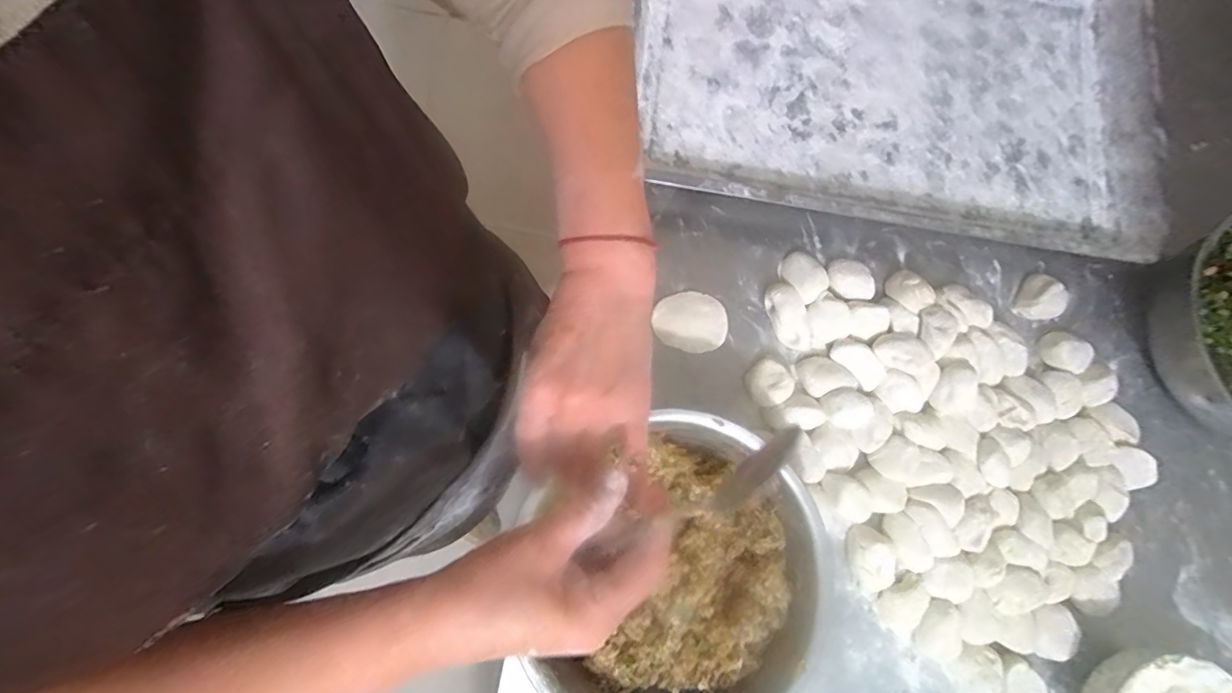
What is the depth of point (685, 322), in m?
0.519
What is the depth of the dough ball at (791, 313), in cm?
51.8
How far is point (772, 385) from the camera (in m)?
0.490
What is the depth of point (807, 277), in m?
0.519
